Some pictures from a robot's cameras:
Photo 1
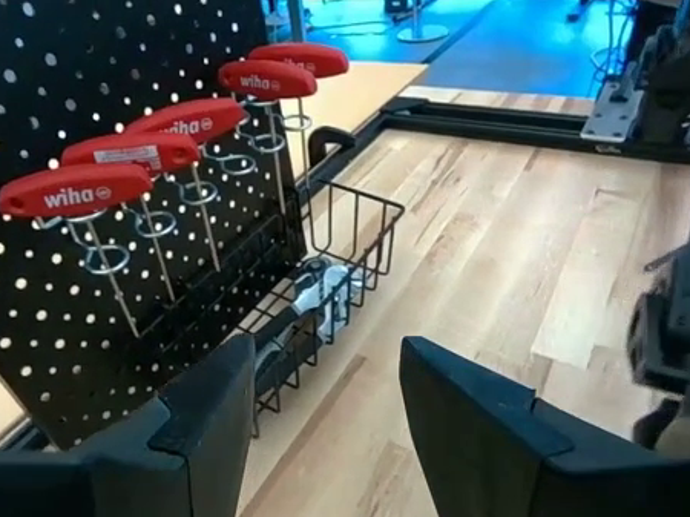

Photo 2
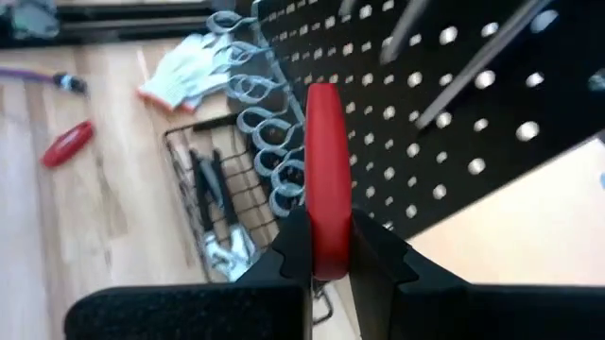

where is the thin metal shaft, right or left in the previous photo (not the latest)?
left
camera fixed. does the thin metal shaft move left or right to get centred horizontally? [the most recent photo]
left
